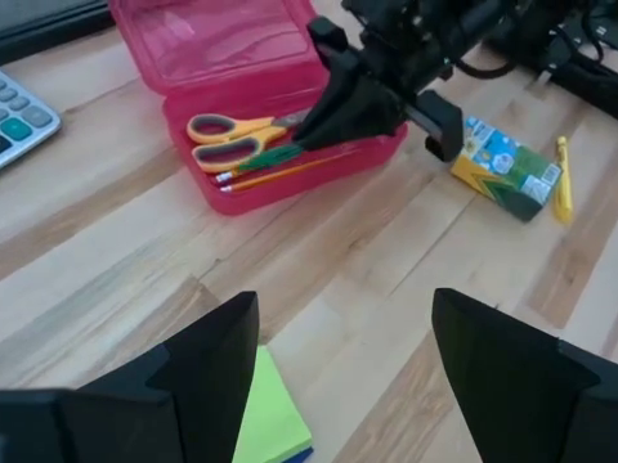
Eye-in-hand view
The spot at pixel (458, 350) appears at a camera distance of 3.6 in.
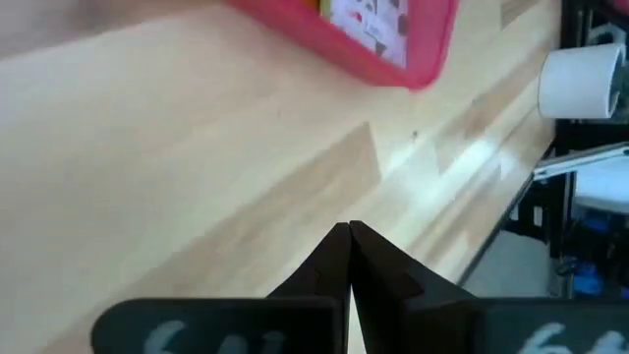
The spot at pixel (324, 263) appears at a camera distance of 2.9 in.
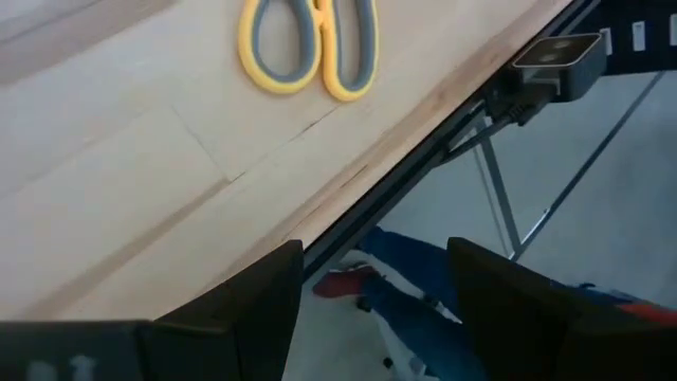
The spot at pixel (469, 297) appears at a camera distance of 3.6 in.
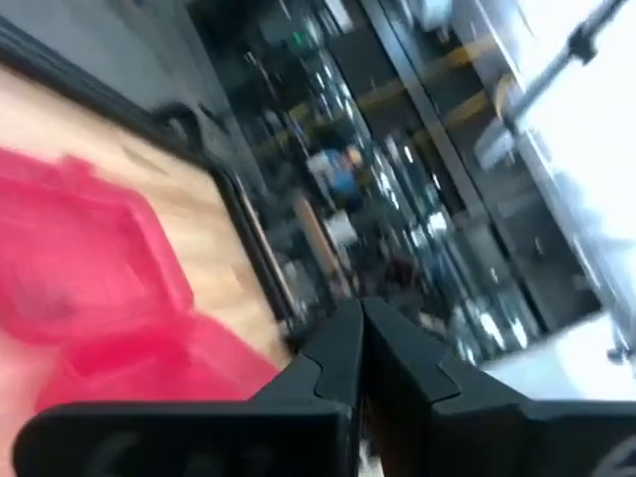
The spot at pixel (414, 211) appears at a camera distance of 133.9 in.
